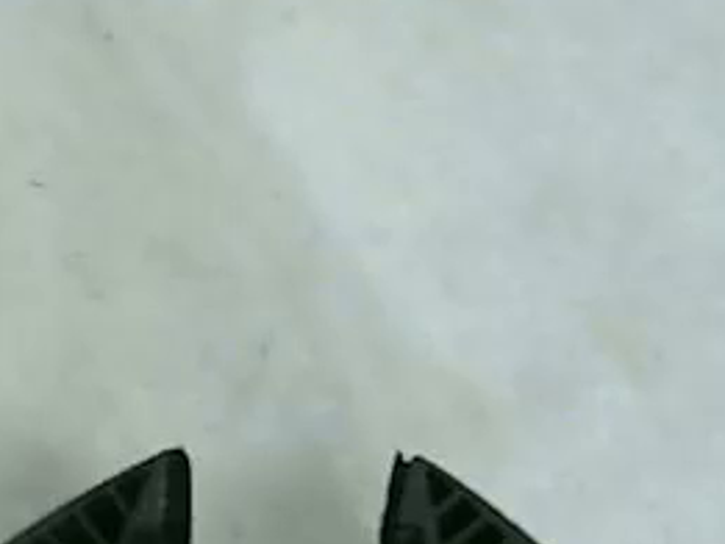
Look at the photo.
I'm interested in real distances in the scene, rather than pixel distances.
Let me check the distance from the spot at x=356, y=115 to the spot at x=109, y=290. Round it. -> Approximately 4 cm.
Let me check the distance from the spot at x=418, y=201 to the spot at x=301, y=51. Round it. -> Approximately 2 cm.
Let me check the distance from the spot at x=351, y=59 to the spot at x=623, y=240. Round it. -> Approximately 4 cm.
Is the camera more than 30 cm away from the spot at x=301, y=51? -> no
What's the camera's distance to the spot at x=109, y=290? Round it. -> 15 cm or so.
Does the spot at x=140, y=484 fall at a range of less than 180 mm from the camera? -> yes
